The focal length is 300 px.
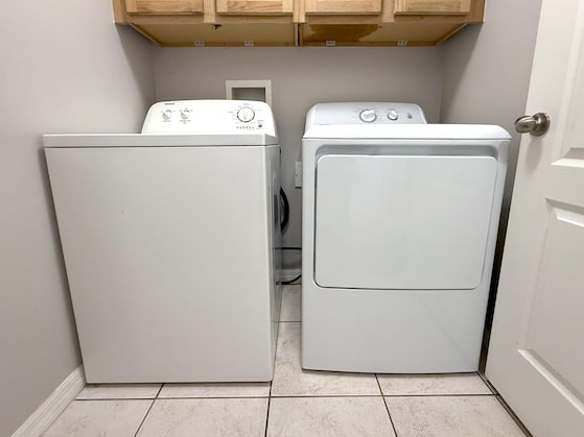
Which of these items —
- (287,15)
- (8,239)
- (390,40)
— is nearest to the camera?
(8,239)

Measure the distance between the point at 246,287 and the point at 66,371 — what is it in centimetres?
68

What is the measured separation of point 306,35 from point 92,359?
166 centimetres

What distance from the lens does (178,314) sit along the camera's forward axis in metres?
1.01

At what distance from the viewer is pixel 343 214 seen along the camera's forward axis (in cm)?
97

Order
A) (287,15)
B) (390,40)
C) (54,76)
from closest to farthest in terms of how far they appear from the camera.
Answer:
(54,76), (287,15), (390,40)

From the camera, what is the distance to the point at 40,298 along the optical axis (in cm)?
93

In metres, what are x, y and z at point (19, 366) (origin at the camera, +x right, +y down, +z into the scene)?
(-0.76, 0.41, 0.86)

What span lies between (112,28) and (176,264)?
1.07 meters

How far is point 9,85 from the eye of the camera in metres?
0.82

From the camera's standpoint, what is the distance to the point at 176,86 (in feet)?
5.65

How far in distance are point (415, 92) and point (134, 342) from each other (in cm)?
180

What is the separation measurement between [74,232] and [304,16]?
121 cm

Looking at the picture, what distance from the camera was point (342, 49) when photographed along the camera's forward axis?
164 centimetres

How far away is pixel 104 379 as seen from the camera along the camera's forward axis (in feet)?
3.57

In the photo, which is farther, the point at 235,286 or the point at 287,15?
the point at 287,15

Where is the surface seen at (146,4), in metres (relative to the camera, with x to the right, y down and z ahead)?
(-0.60, -0.89, 1.26)

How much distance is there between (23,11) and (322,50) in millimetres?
1252

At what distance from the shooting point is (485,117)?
1245 millimetres

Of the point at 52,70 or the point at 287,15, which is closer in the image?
the point at 52,70

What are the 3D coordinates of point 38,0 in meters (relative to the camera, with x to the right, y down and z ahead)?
(-0.75, -0.65, 0.91)

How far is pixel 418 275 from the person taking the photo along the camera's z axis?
101 centimetres

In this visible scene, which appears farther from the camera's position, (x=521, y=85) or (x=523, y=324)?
(x=521, y=85)
